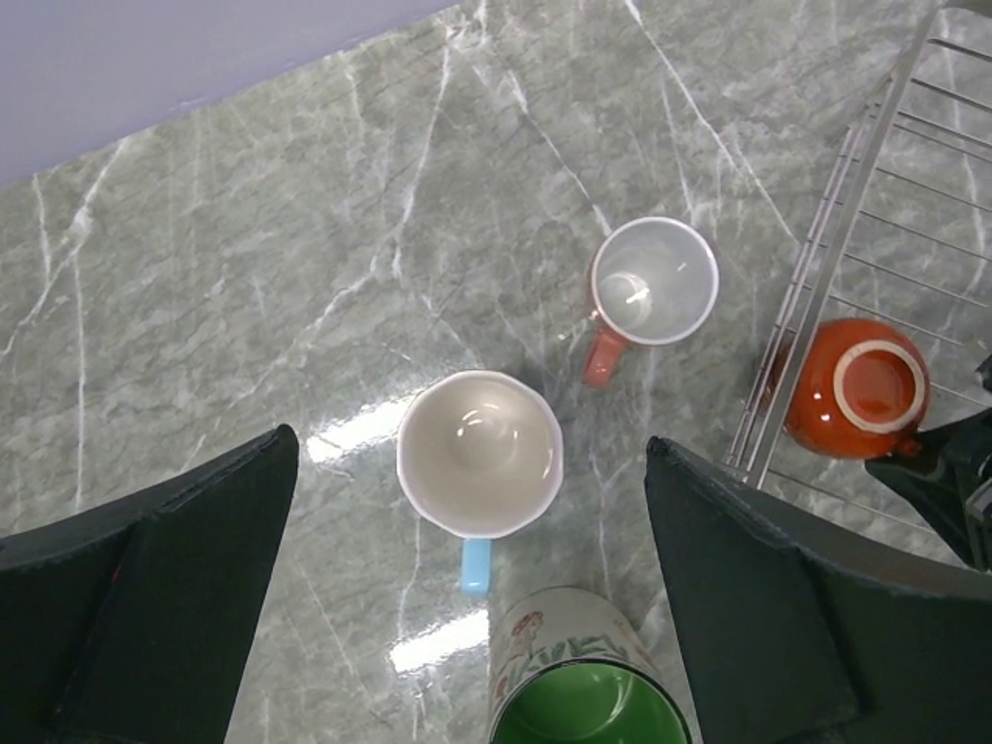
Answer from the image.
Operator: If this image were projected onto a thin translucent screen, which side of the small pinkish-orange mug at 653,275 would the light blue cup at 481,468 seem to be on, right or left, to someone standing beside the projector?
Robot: Left.
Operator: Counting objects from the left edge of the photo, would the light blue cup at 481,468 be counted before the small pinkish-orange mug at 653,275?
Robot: Yes.
